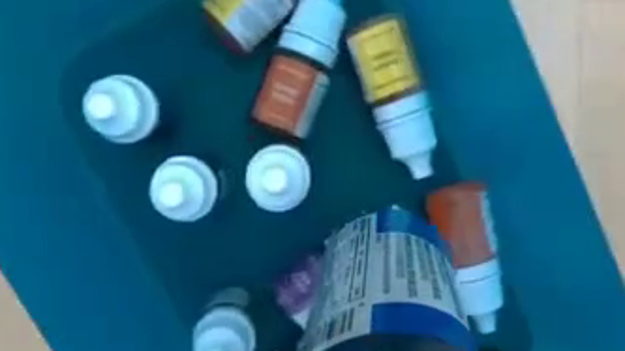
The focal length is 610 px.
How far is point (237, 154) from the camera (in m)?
0.195
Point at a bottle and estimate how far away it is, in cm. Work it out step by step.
Location: (289, 94)
Opposite edges: (279, 43), (332, 63)
Apparent span = √((332 - 279)² + (63 - 43)²) = 57 px
Real span ≈ 1.6 cm
Depth = focal length · real span / apparent span = 610 · 1.6 / 57 = 17.1 cm
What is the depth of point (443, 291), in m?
0.097
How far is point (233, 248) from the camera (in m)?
0.201
